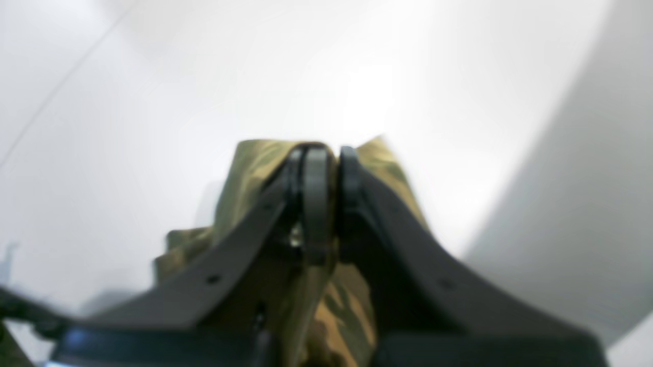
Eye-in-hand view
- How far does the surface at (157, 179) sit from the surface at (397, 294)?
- Approximately 26.4 centimetres.
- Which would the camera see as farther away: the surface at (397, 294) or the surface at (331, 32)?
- The surface at (331, 32).
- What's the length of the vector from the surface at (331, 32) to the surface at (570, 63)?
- Approximately 23.7 centimetres.
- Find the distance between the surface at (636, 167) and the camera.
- Approximately 25.0 centimetres.
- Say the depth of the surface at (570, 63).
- Approximately 27.0 centimetres.
